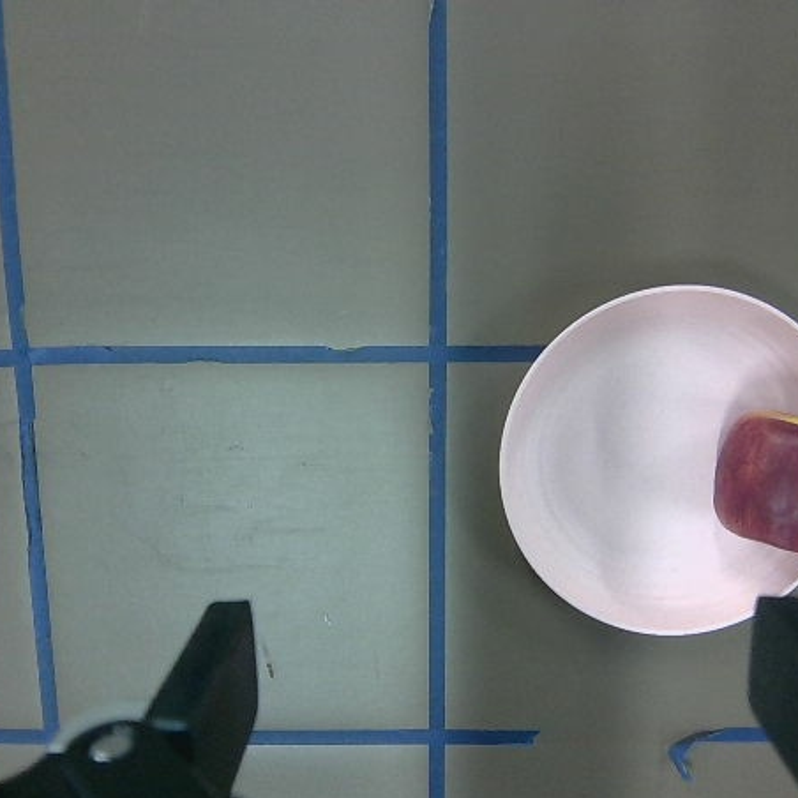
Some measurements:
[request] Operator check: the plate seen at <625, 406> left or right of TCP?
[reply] Right, no doubt.
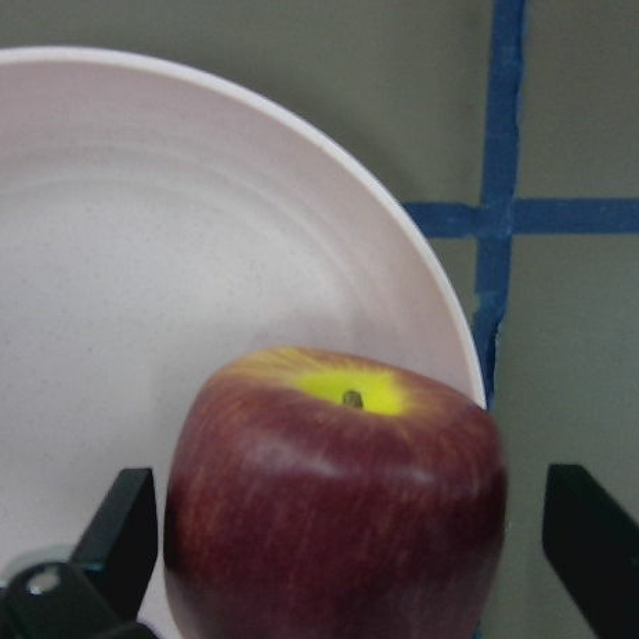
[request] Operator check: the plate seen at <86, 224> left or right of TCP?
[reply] Left, no doubt.
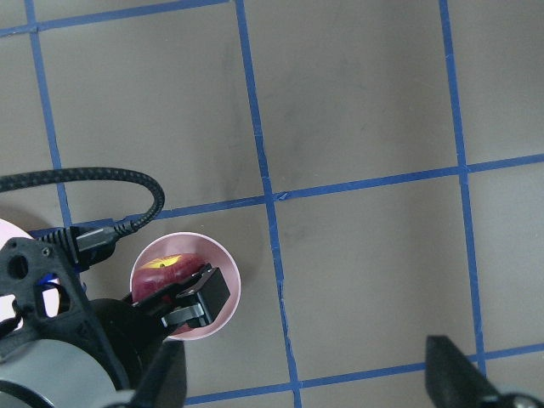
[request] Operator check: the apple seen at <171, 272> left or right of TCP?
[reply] Left, no doubt.
